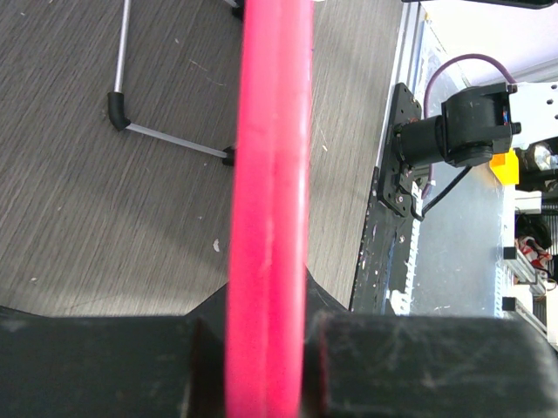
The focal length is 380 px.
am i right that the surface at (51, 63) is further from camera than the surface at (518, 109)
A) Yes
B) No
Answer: B
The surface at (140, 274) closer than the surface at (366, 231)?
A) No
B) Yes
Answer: B
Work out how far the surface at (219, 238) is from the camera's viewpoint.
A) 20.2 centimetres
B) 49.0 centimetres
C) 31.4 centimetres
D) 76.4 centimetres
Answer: C
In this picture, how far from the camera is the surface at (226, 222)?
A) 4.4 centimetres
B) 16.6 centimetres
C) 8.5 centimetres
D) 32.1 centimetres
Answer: D
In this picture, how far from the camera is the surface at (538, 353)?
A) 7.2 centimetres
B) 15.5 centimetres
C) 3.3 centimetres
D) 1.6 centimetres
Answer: C
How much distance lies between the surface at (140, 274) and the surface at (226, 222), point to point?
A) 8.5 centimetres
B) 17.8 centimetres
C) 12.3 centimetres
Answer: A
